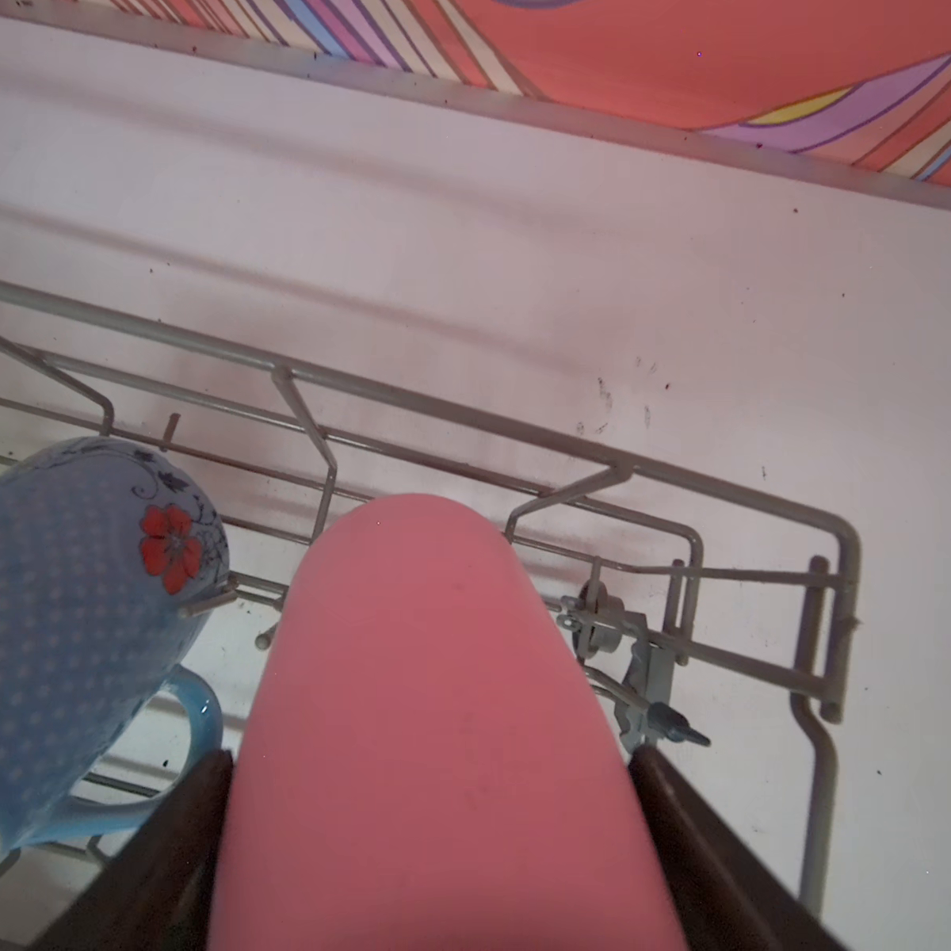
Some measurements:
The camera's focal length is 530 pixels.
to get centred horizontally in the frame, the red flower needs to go right.
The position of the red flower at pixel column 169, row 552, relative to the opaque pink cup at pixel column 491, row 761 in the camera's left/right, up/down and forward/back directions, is 8.8 centimetres to the left, 1.2 centimetres up and 9.9 centimetres forward.
